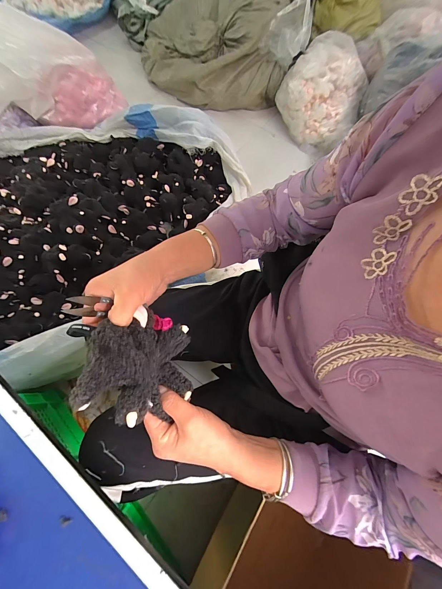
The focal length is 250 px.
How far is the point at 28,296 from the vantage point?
0.825m

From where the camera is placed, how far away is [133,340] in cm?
27.7

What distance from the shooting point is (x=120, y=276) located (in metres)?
0.286

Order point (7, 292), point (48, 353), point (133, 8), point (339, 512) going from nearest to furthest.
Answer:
point (339, 512)
point (48, 353)
point (7, 292)
point (133, 8)

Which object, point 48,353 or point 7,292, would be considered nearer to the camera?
point 48,353

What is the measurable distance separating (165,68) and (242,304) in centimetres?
138.0

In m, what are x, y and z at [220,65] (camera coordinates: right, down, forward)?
(-0.001, -1.043, 1.145)

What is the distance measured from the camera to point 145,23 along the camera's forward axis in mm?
1323

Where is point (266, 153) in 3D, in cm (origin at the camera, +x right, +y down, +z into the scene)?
(24.4, -74.8, 133.2)

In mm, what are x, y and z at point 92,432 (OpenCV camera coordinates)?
(-187, 201, 363)

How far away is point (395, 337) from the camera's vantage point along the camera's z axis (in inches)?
8.73

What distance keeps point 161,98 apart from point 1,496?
1675mm

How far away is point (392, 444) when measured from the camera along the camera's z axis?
8.92 inches

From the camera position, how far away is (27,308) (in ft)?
2.671

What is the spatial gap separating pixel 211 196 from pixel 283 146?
63.0cm

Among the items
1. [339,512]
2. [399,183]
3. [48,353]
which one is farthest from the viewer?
[48,353]

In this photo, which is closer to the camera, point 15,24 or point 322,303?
point 322,303

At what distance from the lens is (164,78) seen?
124.0cm

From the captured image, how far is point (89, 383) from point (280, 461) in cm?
23.7

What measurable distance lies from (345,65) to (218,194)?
0.777m

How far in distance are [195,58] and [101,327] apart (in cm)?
140.8

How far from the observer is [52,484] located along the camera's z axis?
0.290m

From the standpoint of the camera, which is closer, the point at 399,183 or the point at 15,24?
the point at 399,183
